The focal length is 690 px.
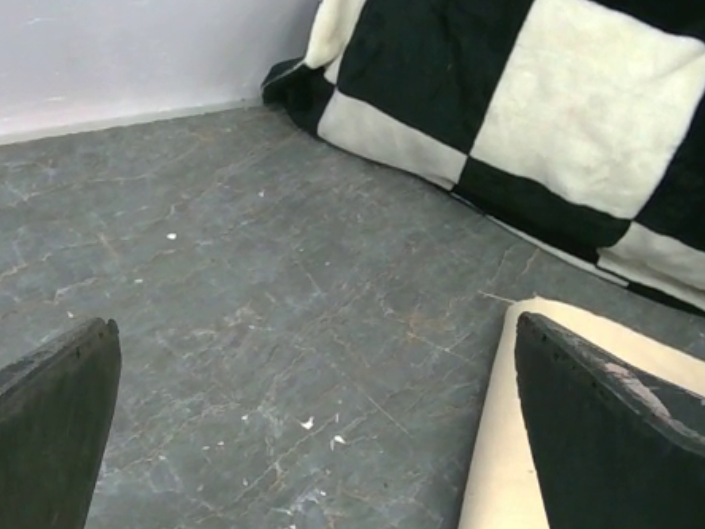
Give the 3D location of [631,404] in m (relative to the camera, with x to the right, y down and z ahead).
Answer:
(0.038, 0.019, 0.097)

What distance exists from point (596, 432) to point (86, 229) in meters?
0.53

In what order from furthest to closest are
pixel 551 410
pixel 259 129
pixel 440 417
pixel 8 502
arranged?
1. pixel 259 129
2. pixel 440 417
3. pixel 551 410
4. pixel 8 502

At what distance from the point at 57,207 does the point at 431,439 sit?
36.4 centimetres

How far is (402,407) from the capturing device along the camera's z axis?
20.77 inches

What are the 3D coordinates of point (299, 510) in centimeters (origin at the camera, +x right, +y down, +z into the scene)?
(-3.6, 16.4, 45.9)

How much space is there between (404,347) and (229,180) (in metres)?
0.23

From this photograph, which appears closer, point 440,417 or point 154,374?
point 154,374

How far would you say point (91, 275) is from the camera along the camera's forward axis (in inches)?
21.24

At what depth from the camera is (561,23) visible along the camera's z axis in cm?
53.4

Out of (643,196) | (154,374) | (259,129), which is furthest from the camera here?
(259,129)

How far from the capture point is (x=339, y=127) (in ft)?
2.19

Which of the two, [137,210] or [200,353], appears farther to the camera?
[137,210]

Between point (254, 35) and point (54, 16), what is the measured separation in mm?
197

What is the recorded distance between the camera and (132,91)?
0.67m

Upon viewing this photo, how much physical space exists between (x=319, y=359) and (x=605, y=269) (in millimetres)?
303

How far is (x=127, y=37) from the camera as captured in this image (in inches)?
24.46

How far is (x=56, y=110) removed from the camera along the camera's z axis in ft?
2.08

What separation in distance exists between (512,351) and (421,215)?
0.18 m

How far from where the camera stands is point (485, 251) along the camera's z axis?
657mm

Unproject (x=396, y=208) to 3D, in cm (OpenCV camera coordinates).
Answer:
(4.1, -5.4, 66.7)

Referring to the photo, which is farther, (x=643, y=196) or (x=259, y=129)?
(x=259, y=129)

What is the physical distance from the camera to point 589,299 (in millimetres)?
646
